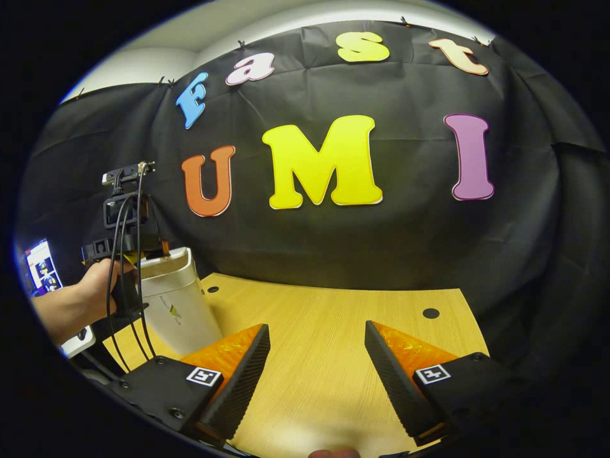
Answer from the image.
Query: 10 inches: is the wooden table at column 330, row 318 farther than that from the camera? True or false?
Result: True
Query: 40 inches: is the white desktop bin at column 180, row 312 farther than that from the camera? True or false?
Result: False
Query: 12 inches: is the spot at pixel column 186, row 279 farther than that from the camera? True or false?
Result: True
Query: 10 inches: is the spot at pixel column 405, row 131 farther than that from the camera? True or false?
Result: True
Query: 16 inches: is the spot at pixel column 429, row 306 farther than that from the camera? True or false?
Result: True
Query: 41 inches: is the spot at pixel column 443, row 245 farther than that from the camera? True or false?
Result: False
